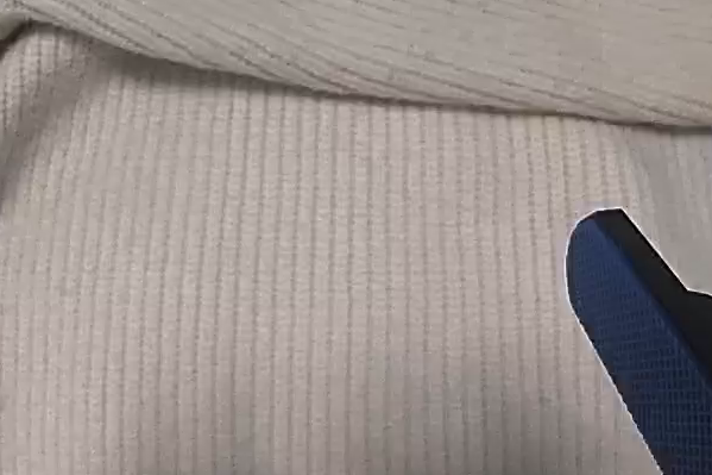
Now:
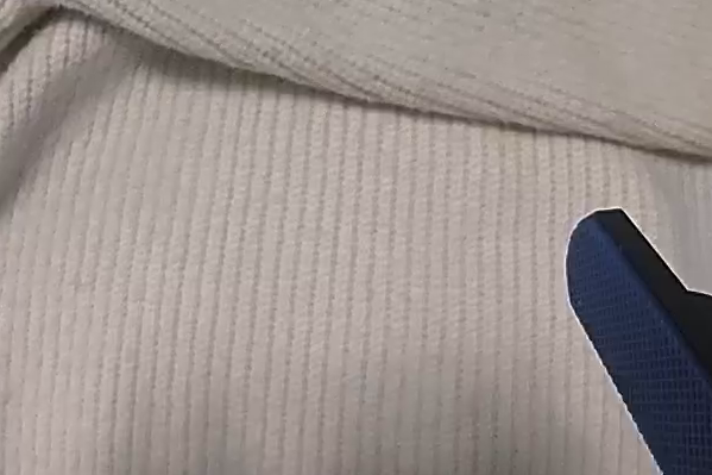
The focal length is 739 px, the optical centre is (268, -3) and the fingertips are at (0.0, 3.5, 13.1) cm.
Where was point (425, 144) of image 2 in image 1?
[399, 133]
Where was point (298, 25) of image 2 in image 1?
[265, 23]
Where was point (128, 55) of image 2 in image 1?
[101, 62]
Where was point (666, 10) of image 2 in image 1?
out of view
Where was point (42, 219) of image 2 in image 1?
[26, 228]
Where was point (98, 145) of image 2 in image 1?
[76, 152]
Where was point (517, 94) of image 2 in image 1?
[489, 77]
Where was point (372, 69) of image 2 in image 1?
[341, 61]
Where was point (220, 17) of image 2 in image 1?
[187, 19]
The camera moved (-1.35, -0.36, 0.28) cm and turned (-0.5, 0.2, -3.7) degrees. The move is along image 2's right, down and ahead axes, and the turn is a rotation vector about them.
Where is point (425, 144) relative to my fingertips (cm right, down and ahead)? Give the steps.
Match in image 1: (399, 133)
Lens distortion: small
With the camera's turn undone = (399, 133) rotated by (0.5, -0.2, 3.7) degrees = (387, 134)
Shift in x = 387 - 425 = -38 px
Pixels from centre = 387 - 268 = 119 px
Depth = (focal length * move right - pixels from centre * move ahead) / shift = (739 * (-1.35) - 119 * 0.28) / (-38) = (-997.65 - 33.32) / (-38) = -1030.97 / (-38) = 27.1 cm
Right of the camera ~ 5.9 cm
Down from the camera ~ 5.6 cm
Offset = (right, down, depth) - fingertips = (5.9, 5.6, 27.1) - (0.0, 3.5, 13.1) = (5.9, 2.1, 14.0) cm
Would closing now pinch that exact spot? no
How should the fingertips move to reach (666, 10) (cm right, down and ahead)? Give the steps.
Match in image 1: out of view, so can't triangulate
Depth ~ 29.1 cm
Right of the camera ~ 17.5 cm
Down from the camera ~ 0.6 cm
Offset = (right, down, depth) - fingertips = (17.5, 0.6, 29.1) - (0.0, 3.5, 13.1) = (17.5, -2.9, 16.0) cm
Would closing now pinch that exact spot? no
